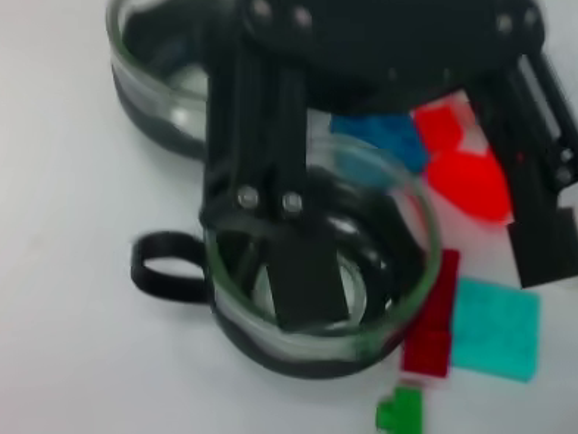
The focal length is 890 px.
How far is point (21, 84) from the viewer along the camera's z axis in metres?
0.367

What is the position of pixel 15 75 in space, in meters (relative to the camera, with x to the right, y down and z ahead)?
(-0.108, -0.056, 0.369)

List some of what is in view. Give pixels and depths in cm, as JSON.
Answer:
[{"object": "red block", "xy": [455, 168], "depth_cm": 34.8}]

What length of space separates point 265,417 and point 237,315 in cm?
4.4

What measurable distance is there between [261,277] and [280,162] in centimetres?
9.5

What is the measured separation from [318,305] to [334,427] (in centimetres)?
10.9

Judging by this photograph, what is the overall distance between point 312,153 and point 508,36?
0.391ft

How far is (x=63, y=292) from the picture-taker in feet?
1.049

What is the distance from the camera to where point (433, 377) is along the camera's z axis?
312 mm

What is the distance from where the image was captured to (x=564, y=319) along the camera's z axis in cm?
32.9

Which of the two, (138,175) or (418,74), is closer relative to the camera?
(418,74)

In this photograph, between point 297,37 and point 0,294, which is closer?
point 297,37

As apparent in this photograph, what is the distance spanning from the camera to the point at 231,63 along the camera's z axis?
0.200 meters

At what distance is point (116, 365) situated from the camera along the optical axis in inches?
12.08

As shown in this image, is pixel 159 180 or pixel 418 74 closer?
pixel 418 74

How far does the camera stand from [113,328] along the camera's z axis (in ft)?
1.030

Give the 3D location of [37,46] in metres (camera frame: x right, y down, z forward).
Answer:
(-0.102, -0.070, 0.377)

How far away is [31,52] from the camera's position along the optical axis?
376mm
